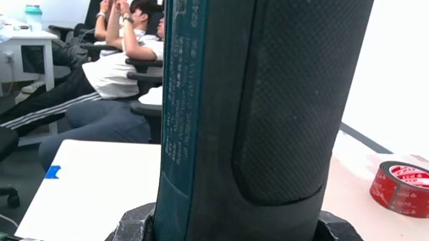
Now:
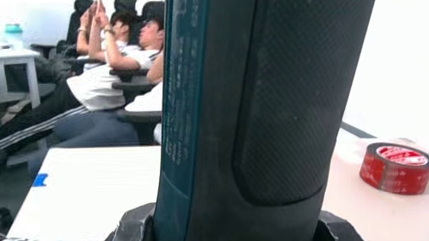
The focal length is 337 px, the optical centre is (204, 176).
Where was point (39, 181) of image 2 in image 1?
[52, 173]
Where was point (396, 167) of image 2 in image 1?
[407, 188]
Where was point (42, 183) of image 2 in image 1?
[55, 176]
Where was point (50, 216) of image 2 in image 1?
[61, 210]
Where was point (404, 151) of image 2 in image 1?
[417, 172]
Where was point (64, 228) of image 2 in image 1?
[75, 224]
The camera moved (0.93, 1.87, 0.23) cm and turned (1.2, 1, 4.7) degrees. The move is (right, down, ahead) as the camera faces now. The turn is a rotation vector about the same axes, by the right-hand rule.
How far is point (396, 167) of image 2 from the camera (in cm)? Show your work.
In image 1: (407, 188)
Lens distortion: small
With the camera's turn undone = (407, 188) rotated by (-1.2, -1, -4.7) degrees = (400, 179)
Shift in y = 179 − 167 = 12 px
Pixels from centre = 179 − 176 = 3 px
Depth = (focal length × move down − pixels from centre × move ahead) ÷ shift = (337 × 1.87 − 3 × 0.23) ÷ 12 = (630.19 − 0.69) ÷ 12 = 629.5 ÷ 12 = 52.5 cm
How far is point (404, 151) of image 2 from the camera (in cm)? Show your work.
In image 1: (417, 172)
Lens distortion: small
With the camera's turn undone = (417, 172) rotated by (-1.2, -1, -4.7) degrees = (408, 162)
Shift in y = 162 − 151 = 11 px
Pixels from centre = 162 − 176 = -14 px
Depth = (focal length × move down − pixels from centre × move ahead) ÷ shift = (337 × 1.87 − (-14) × 0.23) ÷ 11 = (630.19 − (-3.22)) ÷ 11 = 633.41 ÷ 11 = 57.6 cm
